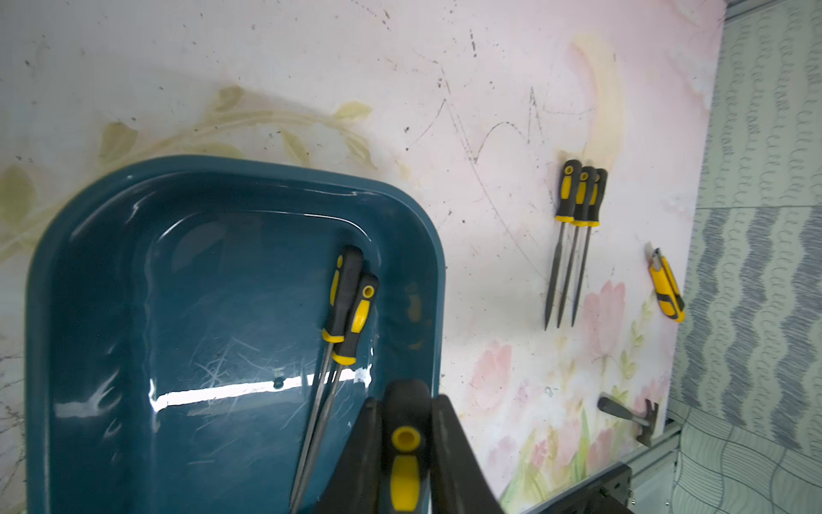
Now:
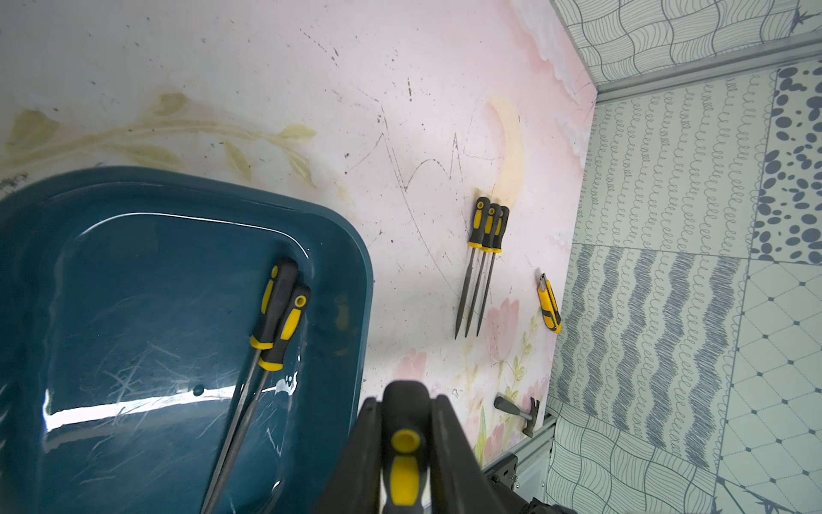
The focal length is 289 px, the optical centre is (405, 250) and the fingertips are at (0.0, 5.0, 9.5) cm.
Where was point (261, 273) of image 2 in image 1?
[327, 263]
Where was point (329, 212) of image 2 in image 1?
[389, 187]
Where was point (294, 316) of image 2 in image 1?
[363, 308]
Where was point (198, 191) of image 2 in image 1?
[258, 179]
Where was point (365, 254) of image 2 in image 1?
[434, 237]
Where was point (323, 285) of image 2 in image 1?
[391, 274]
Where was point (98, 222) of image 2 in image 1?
[176, 223]
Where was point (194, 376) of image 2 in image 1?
[273, 368]
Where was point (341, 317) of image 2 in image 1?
[412, 308]
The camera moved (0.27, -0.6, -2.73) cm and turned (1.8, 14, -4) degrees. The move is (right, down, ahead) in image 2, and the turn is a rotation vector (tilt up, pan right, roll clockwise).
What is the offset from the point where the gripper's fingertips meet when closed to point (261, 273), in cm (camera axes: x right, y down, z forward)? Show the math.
Same point in image 1: (327, 263)
Lens distortion: small
Without the rotation = (327, 263) rotated by (-1.8, -14, 4) degrees = (243, 265)
Parallax in x = 243 − 261 = -18 px
Pixels from centre = 243 − 405 = -162 px
Depth = (focal length × move right − pixels from centre × move ahead) ÷ parallax = (289 × 0.27 − (-162) × (-2.73)) ÷ (-18) = (78.03 − 442.26) ÷ (-18) = -364.23 ÷ (-18) = 20.2 cm
Right of the camera = (x − centre x) × depth ÷ focal length = (261 − 405) × 20.2 ÷ 289 = -10.1 cm
Down from the camera = (y − centre y) × depth ÷ focal length = (273 − 250) × 20.2 ÷ 289 = 1.6 cm
From the fingertips = (right, down, depth) − fingertips = (-10.1, 1.6, 20.2) − (0.0, 5.0, 9.5) = (-10.1, -3.4, 10.7) cm
Between the fingers? no
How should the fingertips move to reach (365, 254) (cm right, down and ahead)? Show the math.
Same point in image 1: (434, 237)
Lens distortion: small
Without the rotation = (434, 237) rotated by (-1.8, -14, 4) degrees = (364, 246)
Parallax in y = 246 − 254 = -8 px, too small to triangulate
Estimated depth ≈ 19.0 cm
Right of the camera = (x − centre x) × depth ÷ focal length = (365 − 405) × 19.0 ÷ 289 = -2.6 cm
Down from the camera = (y − centre y) × depth ÷ focal length = (254 − 250) × 19.0 ÷ 289 = 0.3 cm
From the fingertips = (right, down, depth) − fingertips = (-2.6, 0.3, 19.0) − (0.0, 5.0, 9.5) = (-2.6, -4.7, 9.5) cm
Between the fingers? no
